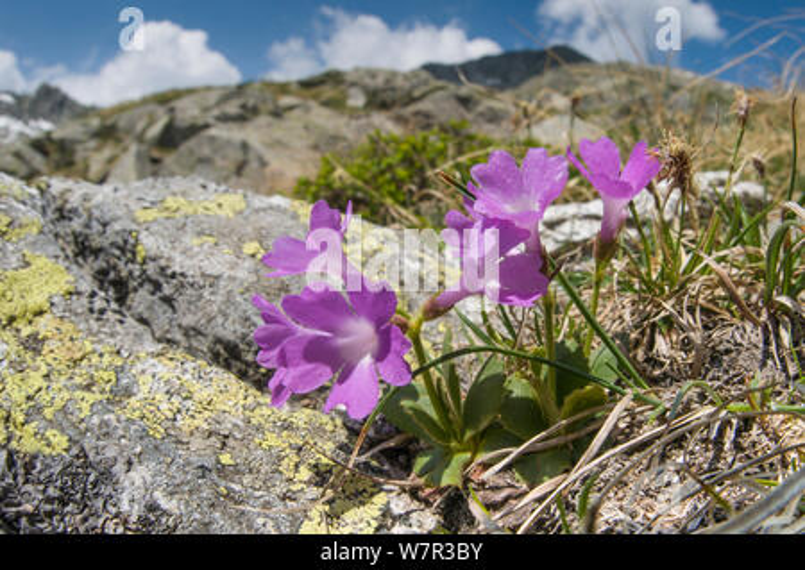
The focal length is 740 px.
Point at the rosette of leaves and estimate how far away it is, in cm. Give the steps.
Location: (499, 415)
Edges: (398, 427), (616, 376)
Apparent size = √((616 - 398)² + (427 - 376)²) = 224 px
Actual size ≈ 4.9 cm
Distance from the camera = focal length × actual size / apparent size = 740 × 4.9 / 224 = 16.2 cm
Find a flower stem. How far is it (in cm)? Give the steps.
Location: (551, 354)
Edges: (550, 288), (550, 422)
Apparent size = 422 - 288 = 134 px
Actual size ≈ 2.8 cm
Distance from the camera = focal length × actual size / apparent size = 740 × 2.8 / 134 = 15.5 cm
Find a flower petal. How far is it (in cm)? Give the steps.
Location: (319, 310)
Edges: (283, 304), (353, 313)
Apparent size = √((353 - 283)² + (313 - 304)²) = 71 px
Actual size ≈ 1.2 cm
Distance from the camera = focal length × actual size / apparent size = 740 × 1.2 / 71 = 12.5 cm
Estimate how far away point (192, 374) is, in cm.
18.9
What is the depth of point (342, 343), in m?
0.134
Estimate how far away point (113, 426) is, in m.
0.163
